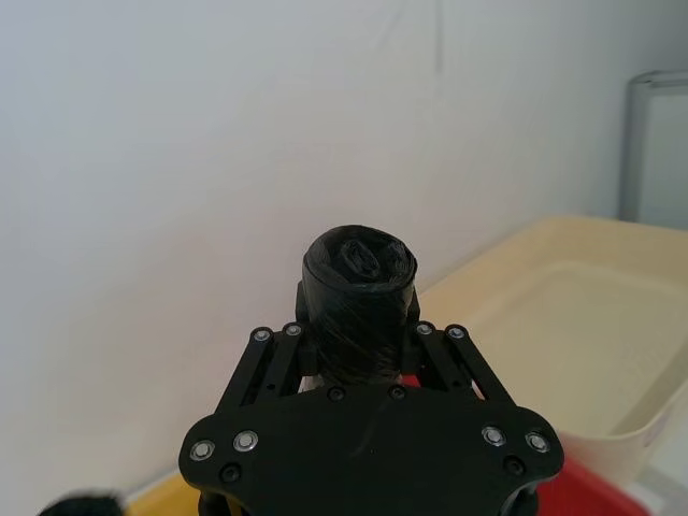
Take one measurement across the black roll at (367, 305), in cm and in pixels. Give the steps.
Physical span ~ 3.8 cm
Opposite edges: (306, 305), (409, 305)
Span in pixels = 409 - 306 = 103 px
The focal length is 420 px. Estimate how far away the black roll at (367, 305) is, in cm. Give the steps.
Depth = focal length * physical span / span in pixels = 420 * 3.8 / 103 = 15.5 cm
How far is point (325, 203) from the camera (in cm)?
42.0
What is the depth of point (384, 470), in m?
0.09
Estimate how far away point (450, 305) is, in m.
0.54
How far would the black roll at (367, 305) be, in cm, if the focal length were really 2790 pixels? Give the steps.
Depth = focal length * physical span / span in pixels = 2790 * 3.8 / 103 = 102.9 cm
